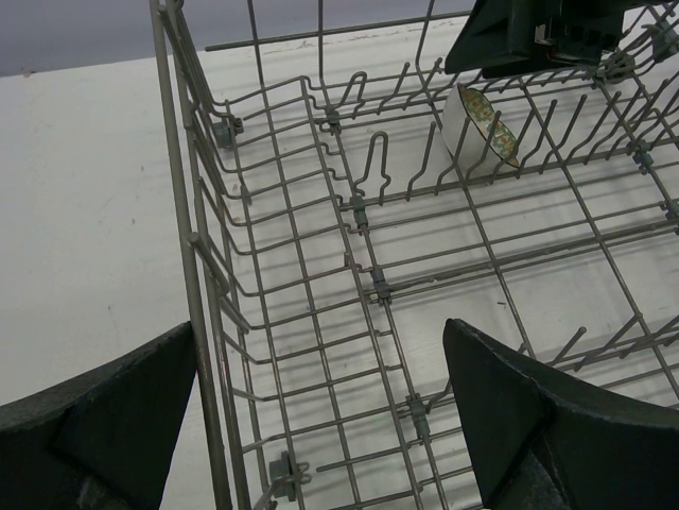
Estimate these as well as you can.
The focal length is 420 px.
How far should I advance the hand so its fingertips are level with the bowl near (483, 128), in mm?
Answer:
267 mm
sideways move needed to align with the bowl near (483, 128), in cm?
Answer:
right 13.8 cm
